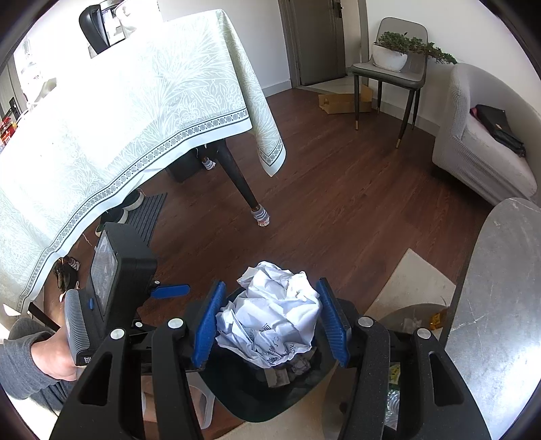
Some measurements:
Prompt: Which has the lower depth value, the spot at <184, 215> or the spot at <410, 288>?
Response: the spot at <410, 288>

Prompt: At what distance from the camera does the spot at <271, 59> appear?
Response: 148.4 centimeters

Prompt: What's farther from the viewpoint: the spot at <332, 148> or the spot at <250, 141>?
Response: the spot at <250, 141>

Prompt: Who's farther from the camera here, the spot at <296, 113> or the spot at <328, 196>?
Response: the spot at <296, 113>

